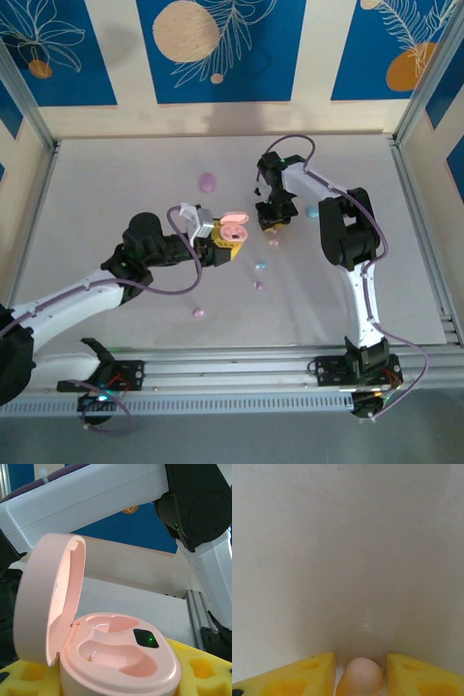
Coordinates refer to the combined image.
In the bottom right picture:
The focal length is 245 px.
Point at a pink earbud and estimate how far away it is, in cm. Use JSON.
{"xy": [360, 683], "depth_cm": 8.2}
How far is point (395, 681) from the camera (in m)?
0.073
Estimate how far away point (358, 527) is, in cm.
6.9
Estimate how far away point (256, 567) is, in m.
0.078
